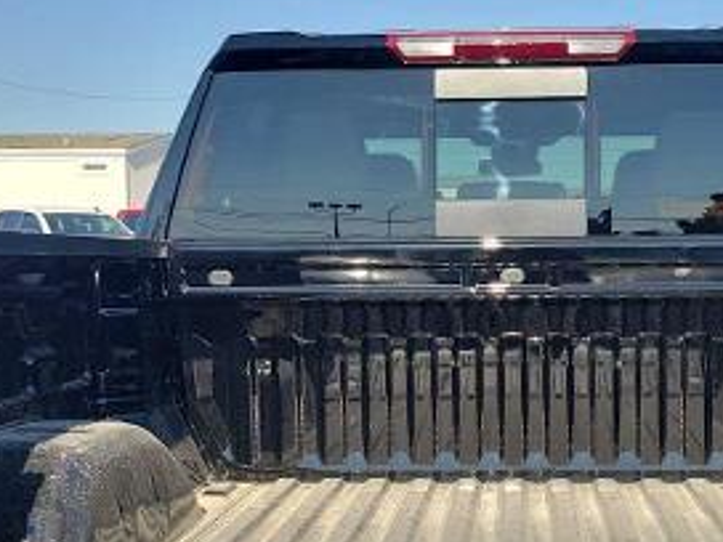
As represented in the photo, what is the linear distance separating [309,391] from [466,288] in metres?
0.61

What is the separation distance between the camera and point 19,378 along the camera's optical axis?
3.06m

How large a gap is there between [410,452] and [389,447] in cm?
7

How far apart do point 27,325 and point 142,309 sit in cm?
58

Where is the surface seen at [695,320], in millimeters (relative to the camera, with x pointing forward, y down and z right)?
(3488, 147, 1018)

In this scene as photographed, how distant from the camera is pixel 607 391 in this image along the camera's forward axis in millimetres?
3581

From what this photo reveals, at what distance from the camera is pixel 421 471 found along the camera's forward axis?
12.1ft

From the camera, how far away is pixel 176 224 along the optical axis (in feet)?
12.7

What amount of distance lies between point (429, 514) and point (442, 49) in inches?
56.7

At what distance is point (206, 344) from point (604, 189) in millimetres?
1353

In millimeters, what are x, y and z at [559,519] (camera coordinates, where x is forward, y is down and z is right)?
(3256, 709, 564)

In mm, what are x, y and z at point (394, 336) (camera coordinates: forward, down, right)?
(3641, 204, 106)

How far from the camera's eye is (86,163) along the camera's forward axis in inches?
1939

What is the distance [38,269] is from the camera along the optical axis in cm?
308

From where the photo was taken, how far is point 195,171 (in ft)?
12.8

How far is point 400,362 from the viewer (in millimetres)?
3647

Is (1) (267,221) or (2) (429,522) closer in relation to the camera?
(2) (429,522)

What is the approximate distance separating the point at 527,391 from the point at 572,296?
0.34 meters

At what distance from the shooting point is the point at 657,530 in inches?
123

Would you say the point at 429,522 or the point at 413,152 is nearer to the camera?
the point at 429,522
